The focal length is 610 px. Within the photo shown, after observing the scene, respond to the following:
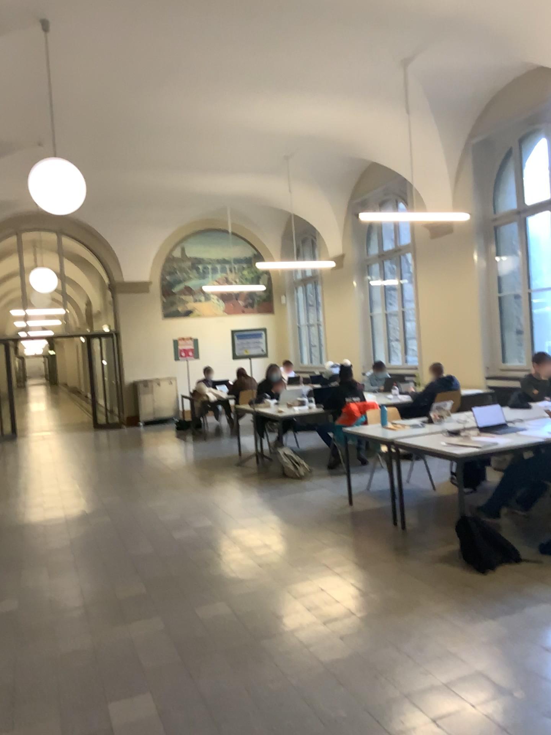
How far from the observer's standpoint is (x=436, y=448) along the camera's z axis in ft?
14.5

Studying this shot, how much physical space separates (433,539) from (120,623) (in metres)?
2.28

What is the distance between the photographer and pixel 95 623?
3.50 metres

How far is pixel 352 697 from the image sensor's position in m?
2.62

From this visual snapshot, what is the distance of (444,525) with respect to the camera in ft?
15.7

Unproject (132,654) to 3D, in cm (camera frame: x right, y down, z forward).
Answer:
(-73, 151, 311)

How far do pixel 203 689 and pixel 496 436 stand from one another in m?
2.80

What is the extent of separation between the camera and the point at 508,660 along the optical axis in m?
2.81

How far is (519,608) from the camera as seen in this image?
3314 mm

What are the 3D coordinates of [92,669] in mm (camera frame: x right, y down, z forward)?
(-900, 1527, 3000)

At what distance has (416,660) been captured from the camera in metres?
2.88

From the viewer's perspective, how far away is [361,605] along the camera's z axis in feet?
11.4

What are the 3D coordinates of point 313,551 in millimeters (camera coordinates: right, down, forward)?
(277, 1378, 4371)

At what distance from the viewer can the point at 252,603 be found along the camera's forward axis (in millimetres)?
3607
